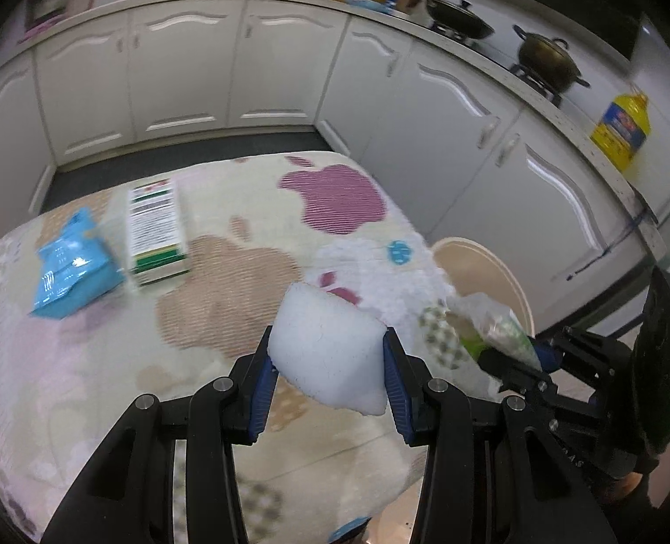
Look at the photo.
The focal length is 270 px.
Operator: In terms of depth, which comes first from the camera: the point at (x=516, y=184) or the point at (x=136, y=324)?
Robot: the point at (x=136, y=324)
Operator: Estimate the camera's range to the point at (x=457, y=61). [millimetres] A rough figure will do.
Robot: around 531 millimeters
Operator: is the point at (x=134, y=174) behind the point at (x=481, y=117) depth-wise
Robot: yes
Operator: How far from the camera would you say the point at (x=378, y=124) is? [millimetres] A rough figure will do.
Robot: around 905 millimeters
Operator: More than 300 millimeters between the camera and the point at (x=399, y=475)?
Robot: no
